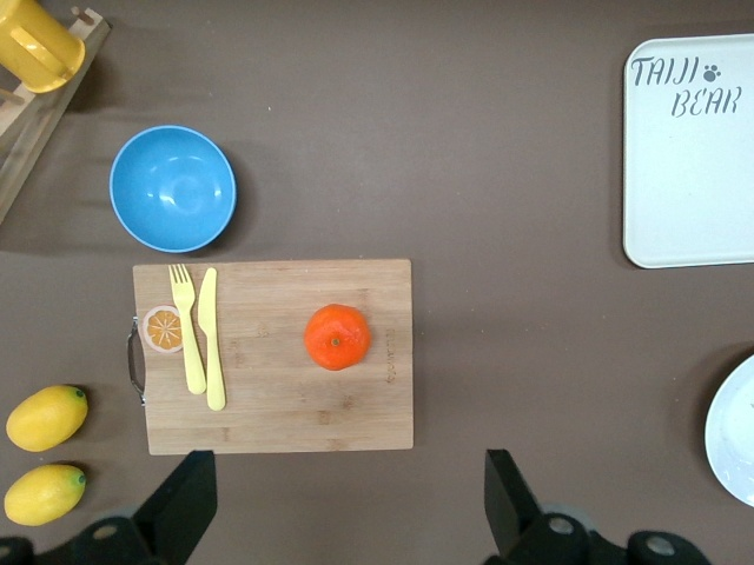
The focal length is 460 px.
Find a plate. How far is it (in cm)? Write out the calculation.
Location: (689, 85)
Edges: (688, 38), (688, 265)
Span in the image = 265 - 38 = 227 px
Real span ≈ 26.8 cm
Depth = focal length * real span / span in the image = 460 * 26.8 / 227 = 54.3 cm
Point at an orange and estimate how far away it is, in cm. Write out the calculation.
Location: (336, 334)
Edges: (322, 307), (351, 365)
Span in the image = sqrt((351 - 322)^2 + (365 - 307)^2) = 65 px
Real span ≈ 7.2 cm
Depth = focal length * real span / span in the image = 460 * 7.2 / 65 = 51.0 cm
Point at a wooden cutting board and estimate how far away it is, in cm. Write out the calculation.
Location: (289, 405)
Edges: (145, 359), (411, 354)
Span in the image = sqrt((411 - 145)^2 + (359 - 354)^2) = 266 px
Real span ≈ 32.3 cm
Depth = focal length * real span / span in the image = 460 * 32.3 / 266 = 55.9 cm
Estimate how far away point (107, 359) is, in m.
0.560
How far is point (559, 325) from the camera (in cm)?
56.8
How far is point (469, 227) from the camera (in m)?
0.552
